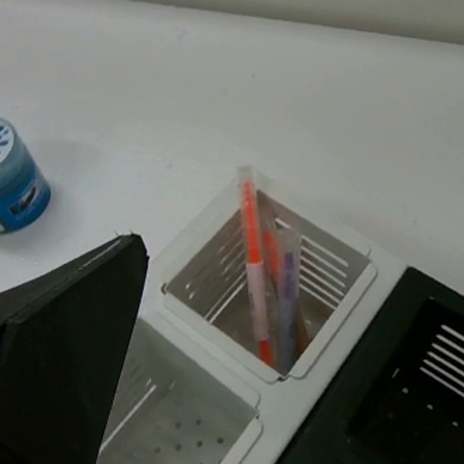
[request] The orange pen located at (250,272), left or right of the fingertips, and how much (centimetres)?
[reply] My estimate is 3.1cm to the left.
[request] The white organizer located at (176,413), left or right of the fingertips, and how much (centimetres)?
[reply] My estimate is 7.8cm to the left.
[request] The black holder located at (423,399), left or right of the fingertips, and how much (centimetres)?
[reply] My estimate is 7.3cm to the right.
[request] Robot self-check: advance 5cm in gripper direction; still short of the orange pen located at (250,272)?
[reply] Yes.
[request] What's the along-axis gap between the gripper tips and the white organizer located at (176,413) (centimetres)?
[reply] 2.6cm more.
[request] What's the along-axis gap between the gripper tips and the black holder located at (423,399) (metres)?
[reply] Approx. 0.037m.
